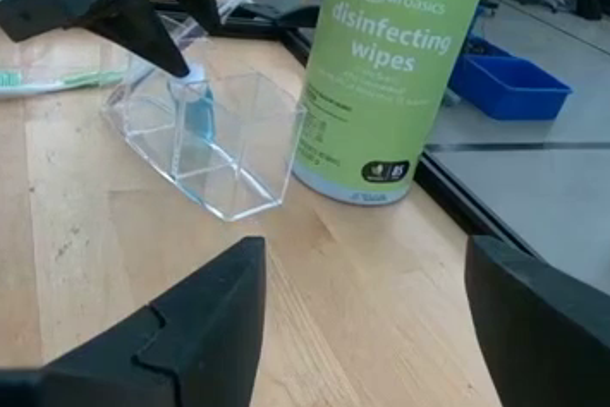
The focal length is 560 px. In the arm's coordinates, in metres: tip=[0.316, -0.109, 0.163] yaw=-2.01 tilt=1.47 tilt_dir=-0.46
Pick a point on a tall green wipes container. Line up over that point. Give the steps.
Tall green wipes container: pixel (387, 40)
Where the gripper would land: below the image
Error right in the image ≈ 0.041 m
Error up in the image ≈ 0.267 m
Image right, in the arm's axes = (cos(yaw), sin(yaw)) = (cos(-2.01), sin(-2.01)) = (-0.425, -0.905)
Image up, in the arm's axes = (-sin(yaw), cos(yaw)) = (0.905, -0.425)
Move = error right × image right + error up × image up = 0.041 × (-0.425, -0.905) + 0.267 × (0.905, -0.425) = (0.224, -0.151) m
New position = tip + move = (0.316, -0.109) + (0.224, -0.151) = (0.540, -0.260) m
Length of the move = √(0.224² + (-0.151)²) = 0.270 m
Lined up to begin with (within 0.02 m)? 0.270 ≥ 0.02, so no
